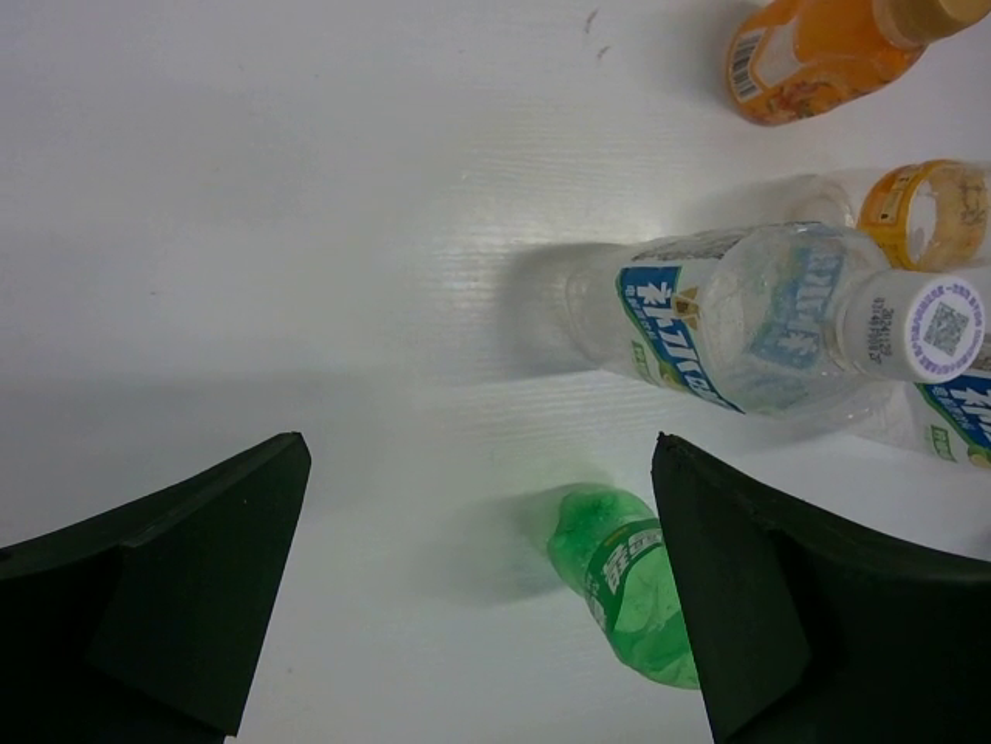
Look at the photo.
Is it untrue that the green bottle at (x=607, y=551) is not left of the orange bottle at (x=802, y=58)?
Yes
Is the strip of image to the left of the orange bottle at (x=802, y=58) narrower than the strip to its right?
No
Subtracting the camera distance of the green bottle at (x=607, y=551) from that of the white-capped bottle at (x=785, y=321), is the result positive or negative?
Negative
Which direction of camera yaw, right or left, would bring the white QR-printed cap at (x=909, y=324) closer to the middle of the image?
Right
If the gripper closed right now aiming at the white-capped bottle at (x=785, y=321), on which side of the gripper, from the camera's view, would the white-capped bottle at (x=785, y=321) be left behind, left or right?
Right
